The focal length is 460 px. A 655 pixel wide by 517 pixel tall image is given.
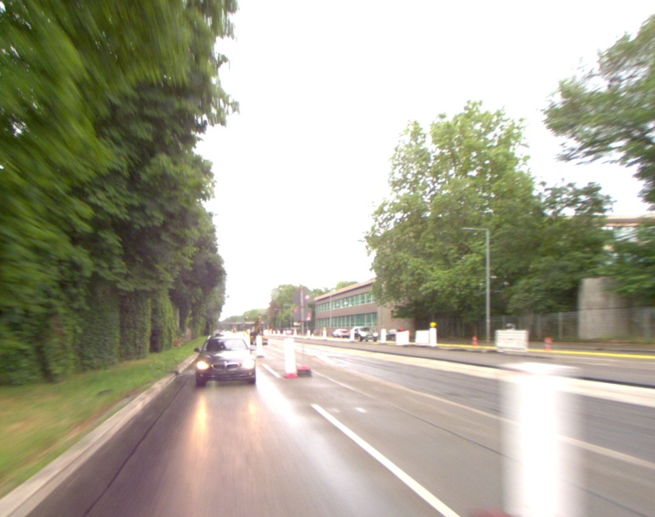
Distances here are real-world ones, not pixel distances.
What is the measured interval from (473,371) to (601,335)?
2608 centimetres

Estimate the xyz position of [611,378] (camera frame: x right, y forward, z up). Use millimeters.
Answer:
(7442, 14252, -3404)

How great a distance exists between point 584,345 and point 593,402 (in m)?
30.4

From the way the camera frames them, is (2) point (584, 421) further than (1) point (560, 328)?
No

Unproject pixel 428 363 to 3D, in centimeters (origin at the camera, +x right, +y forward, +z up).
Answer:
(425, 2178, -478)

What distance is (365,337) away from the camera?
2000 inches

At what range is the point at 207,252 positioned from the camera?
44142 millimetres

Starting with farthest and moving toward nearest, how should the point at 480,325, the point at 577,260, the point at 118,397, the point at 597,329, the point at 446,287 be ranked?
the point at 480,325, the point at 446,287, the point at 577,260, the point at 597,329, the point at 118,397

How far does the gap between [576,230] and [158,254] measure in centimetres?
3760

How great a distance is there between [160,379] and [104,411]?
5.72 metres

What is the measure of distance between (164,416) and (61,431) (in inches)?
100

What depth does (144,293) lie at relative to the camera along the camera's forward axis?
18396 mm

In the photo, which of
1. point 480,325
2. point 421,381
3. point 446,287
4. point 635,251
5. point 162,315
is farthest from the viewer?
point 480,325

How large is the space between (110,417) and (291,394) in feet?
19.2

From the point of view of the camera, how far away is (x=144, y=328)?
21.2 meters

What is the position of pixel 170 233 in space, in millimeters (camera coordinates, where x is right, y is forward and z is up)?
(-6891, 19452, 1146)

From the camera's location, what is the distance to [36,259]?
9.61 m

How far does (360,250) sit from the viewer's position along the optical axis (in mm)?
59208

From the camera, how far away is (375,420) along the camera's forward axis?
344 inches

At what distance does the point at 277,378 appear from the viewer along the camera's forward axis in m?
16.3

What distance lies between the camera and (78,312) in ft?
43.9

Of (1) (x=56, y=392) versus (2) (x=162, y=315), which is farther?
(2) (x=162, y=315)

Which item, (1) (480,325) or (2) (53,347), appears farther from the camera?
(1) (480,325)
